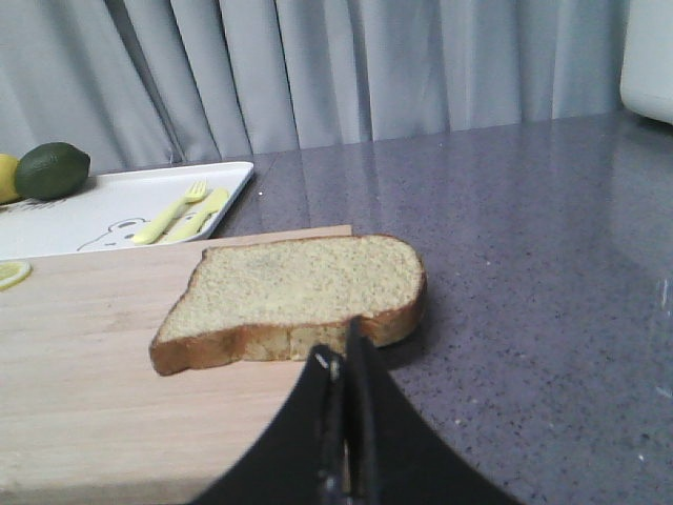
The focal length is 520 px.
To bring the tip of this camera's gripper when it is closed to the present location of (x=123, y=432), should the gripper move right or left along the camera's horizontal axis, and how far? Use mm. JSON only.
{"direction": "left", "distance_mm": 94}

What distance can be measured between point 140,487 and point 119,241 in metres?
0.322

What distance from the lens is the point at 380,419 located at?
81mm

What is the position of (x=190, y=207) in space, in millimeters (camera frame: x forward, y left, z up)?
(550, 151, 34)

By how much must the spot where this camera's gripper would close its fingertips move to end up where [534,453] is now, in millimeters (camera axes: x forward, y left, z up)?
(90, -77, -53)

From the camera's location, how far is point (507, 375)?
0.251 metres

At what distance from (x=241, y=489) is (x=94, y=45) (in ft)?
2.556

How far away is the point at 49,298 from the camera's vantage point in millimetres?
359

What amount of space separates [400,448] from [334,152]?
66.9cm

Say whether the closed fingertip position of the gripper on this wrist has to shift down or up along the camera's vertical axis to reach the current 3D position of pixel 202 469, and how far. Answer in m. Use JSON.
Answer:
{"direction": "down", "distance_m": 0.057}

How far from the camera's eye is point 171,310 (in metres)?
0.283

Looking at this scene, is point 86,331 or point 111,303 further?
point 111,303

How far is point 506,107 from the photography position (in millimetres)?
716

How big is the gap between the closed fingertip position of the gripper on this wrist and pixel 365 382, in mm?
25

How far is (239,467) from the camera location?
69mm

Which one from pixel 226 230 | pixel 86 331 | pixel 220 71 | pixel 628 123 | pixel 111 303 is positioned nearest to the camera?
pixel 86 331

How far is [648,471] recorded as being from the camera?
0.632 feet

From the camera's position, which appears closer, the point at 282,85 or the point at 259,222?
the point at 259,222

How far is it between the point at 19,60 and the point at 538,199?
705mm

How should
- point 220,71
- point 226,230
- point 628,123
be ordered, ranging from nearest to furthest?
point 226,230 → point 628,123 → point 220,71

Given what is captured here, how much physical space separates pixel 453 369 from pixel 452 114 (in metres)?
0.546

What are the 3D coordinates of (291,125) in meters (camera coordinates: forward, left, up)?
(0.759, 0.061, 0.168)

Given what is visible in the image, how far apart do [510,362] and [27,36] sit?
2.479ft

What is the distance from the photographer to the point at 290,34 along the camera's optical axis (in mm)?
699

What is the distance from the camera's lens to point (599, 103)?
0.718 m

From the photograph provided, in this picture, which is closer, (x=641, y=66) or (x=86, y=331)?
(x=86, y=331)

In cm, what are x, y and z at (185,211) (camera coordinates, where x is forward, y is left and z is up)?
(54.0, 15.4, 2.9)
